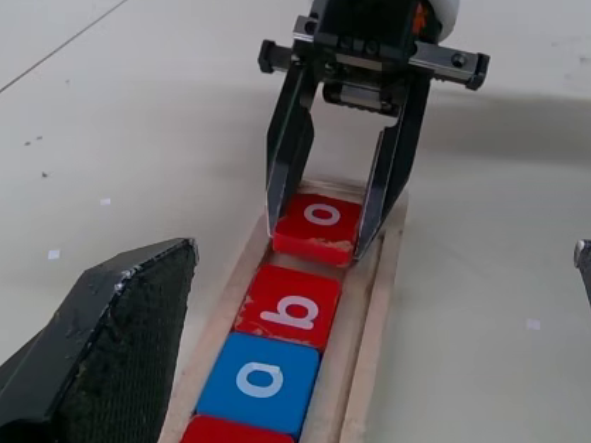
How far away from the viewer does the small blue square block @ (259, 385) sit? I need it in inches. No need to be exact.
roughly 7in

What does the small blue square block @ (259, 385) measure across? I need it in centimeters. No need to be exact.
roughly 3cm

